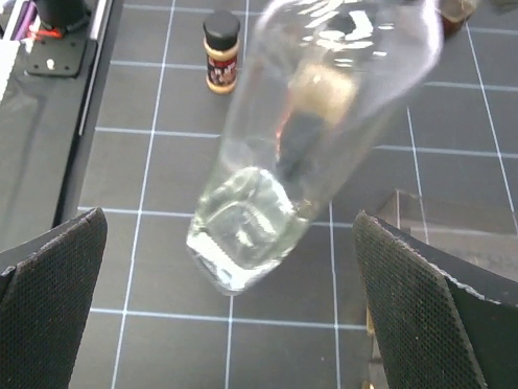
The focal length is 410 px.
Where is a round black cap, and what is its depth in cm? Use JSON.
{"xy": [220, 24], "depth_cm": 44.3}
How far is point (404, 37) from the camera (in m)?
0.117
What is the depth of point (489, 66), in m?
0.565
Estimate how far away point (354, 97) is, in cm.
13.0
